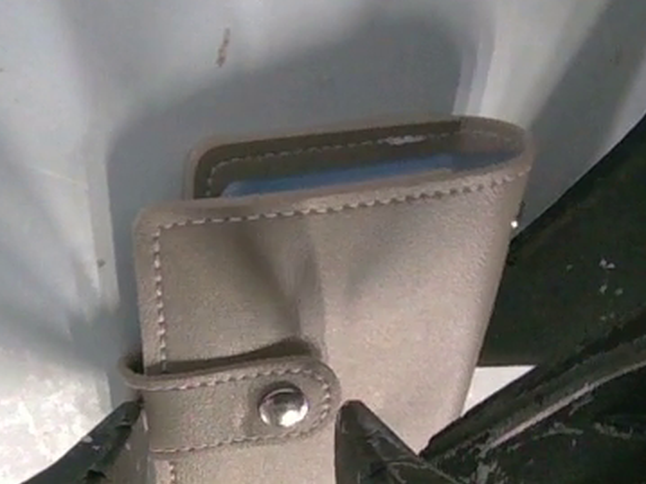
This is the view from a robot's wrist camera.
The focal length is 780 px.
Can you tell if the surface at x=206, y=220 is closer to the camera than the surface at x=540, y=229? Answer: yes
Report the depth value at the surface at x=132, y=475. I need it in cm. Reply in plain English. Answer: From the lens, the surface at x=132, y=475 is about 10.9 cm away.
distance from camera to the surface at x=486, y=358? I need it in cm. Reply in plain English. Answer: Looking through the camera, the surface at x=486, y=358 is about 19.3 cm away.
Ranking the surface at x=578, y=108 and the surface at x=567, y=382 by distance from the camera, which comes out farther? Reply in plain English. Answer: In terms of distance to the camera, between the surface at x=578, y=108 and the surface at x=567, y=382 the larger belongs to the surface at x=578, y=108.
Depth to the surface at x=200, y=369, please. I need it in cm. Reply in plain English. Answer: Along the camera's viewing axis, the surface at x=200, y=369 is 14.2 cm out.
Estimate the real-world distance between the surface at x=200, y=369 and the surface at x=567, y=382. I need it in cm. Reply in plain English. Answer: As the crow flies, the surface at x=200, y=369 to the surface at x=567, y=382 is 6.4 cm.
